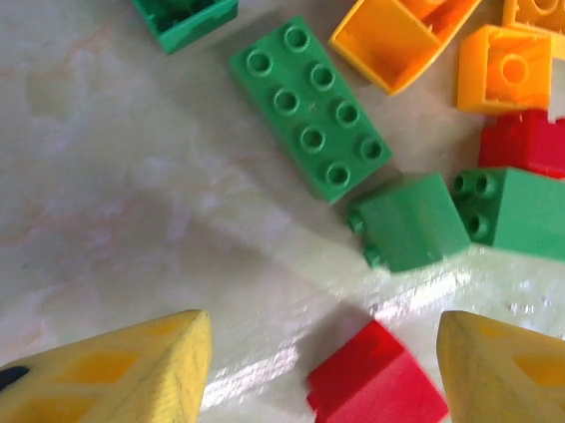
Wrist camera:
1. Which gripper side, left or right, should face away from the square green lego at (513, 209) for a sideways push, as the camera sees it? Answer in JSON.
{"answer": "left"}
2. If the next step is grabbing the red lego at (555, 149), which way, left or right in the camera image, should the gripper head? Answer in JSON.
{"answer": "right"}
